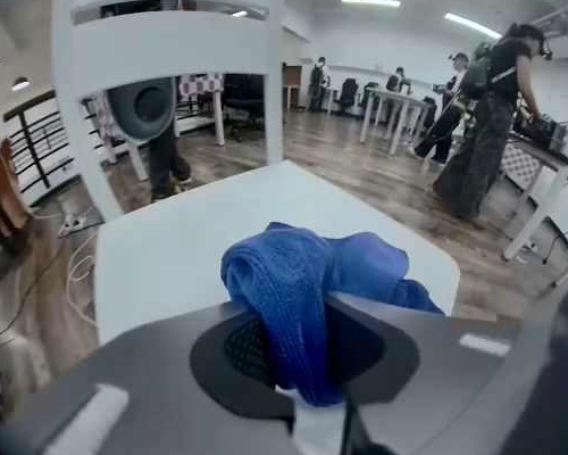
Input: Where along the depth axis is the point at (280, 82), counting from the camera? (Unit: millimetres)
Output: 261mm
Input: How far back from the lens is the seat located at (182, 251)? (Unit: millimetres)
Output: 194mm
Input: The point at (434, 68) or the point at (442, 191): which one is nearer the camera?
Output: the point at (442, 191)
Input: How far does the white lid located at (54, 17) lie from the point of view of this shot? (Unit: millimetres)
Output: No white lid in view, so I can't say.
